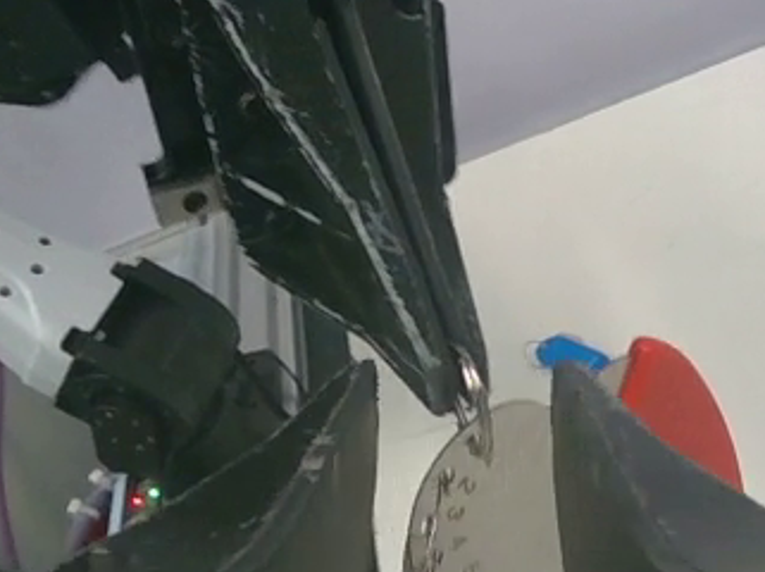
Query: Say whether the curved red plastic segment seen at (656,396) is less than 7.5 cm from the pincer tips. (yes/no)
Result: Yes
